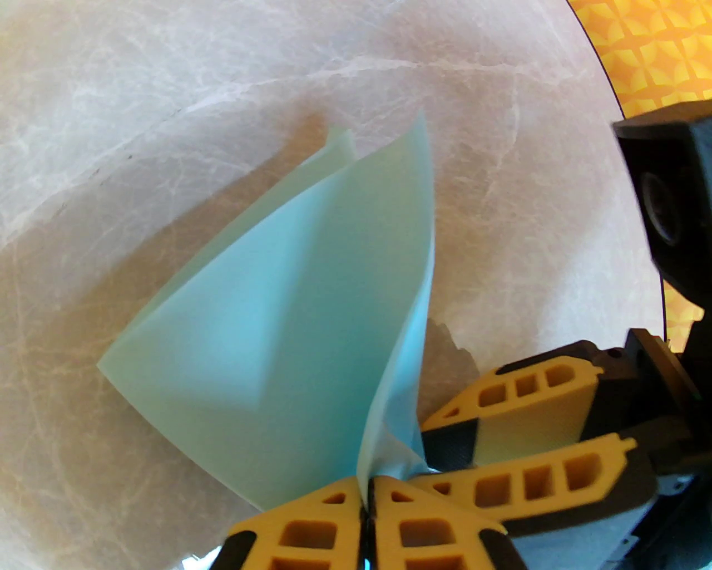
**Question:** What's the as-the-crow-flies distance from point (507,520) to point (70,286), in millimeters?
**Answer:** 110

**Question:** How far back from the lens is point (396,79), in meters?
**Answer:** 0.116

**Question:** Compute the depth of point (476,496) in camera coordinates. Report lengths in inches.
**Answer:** 3.2

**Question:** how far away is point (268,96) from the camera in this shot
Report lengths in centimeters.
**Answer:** 9.1

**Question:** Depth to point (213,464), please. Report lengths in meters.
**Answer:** 0.075

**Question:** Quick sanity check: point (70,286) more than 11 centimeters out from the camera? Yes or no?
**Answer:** no

